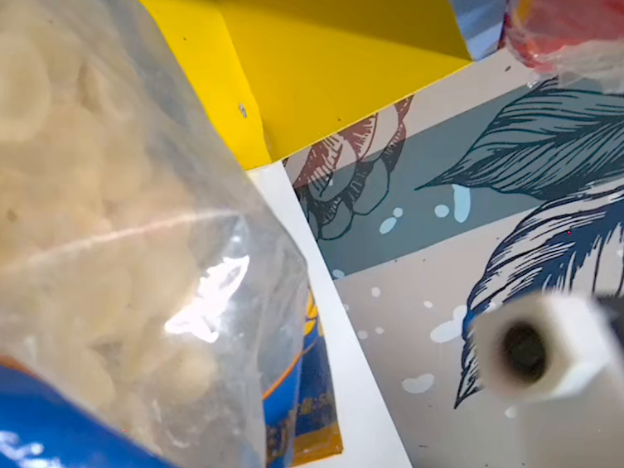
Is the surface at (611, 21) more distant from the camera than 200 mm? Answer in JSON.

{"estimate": false}

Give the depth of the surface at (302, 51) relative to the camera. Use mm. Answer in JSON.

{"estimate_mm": 386}

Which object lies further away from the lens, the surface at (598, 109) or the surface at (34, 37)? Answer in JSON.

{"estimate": "surface at (598, 109)"}

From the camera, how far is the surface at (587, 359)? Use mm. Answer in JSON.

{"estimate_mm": 208}

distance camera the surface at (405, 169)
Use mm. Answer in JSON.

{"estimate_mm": 511}

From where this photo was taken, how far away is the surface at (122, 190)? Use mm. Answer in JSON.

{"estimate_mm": 98}

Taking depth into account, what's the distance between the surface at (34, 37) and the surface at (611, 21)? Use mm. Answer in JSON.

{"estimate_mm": 96}

